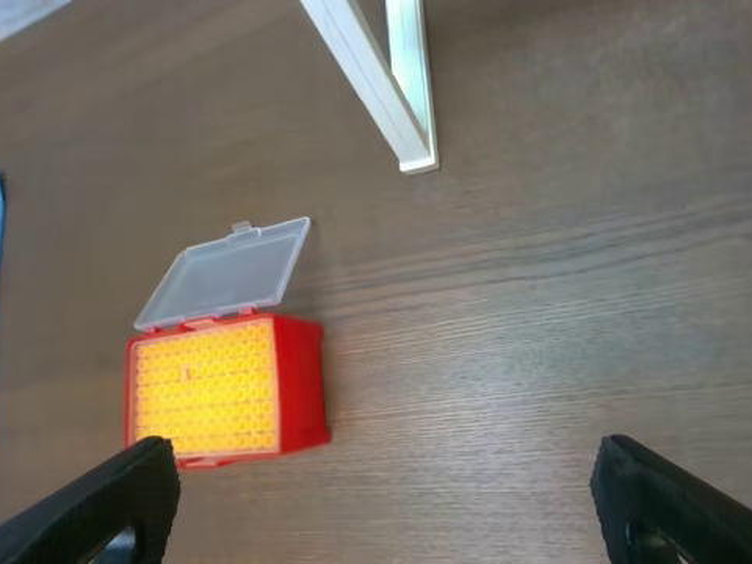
Question: What is the distance that the fingertips are from the tip box near (224, 390)?
Answer: roughly 0.240 m

